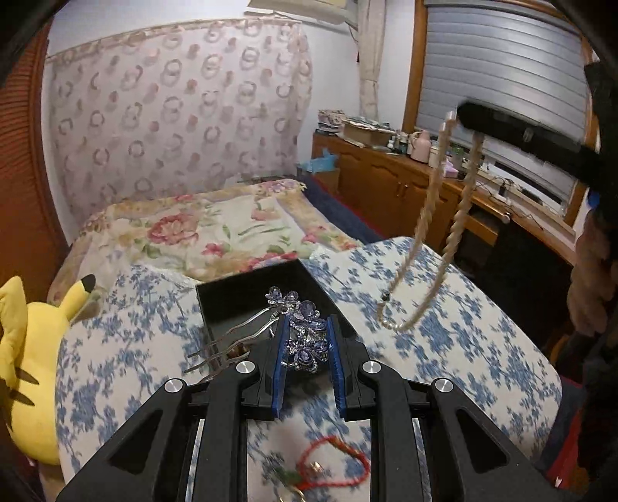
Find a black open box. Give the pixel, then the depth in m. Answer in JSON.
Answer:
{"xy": [240, 297], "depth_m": 0.275}

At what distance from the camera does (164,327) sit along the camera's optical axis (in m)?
0.25

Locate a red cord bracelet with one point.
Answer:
[336, 460]

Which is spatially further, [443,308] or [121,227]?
[121,227]

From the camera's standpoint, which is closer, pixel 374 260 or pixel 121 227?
pixel 374 260

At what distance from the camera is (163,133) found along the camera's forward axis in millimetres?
1412

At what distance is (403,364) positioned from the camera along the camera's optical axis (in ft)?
0.82

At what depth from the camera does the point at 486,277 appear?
0.70 metres

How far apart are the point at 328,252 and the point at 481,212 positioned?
3.332 ft

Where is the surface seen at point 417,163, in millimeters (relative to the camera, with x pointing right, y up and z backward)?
(765, 696, -1447)

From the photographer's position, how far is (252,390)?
7.1 centimetres

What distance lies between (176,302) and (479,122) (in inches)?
14.15

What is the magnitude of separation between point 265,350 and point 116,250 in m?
1.03

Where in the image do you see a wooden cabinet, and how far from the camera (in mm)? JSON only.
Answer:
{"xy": [386, 178], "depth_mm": 1521}

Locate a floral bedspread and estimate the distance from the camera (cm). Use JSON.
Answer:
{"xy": [216, 224], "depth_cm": 101.0}

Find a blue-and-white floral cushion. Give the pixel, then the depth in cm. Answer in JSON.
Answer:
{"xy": [444, 340], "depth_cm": 27.7}

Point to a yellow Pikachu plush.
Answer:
[27, 359]

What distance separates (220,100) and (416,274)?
195.8 centimetres

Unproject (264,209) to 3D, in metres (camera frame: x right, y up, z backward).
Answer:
(-0.220, 0.266, -1.152)

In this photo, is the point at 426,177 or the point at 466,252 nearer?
the point at 426,177

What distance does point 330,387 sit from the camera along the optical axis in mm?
223

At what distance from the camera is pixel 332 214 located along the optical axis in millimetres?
1165

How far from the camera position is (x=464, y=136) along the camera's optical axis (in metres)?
1.30
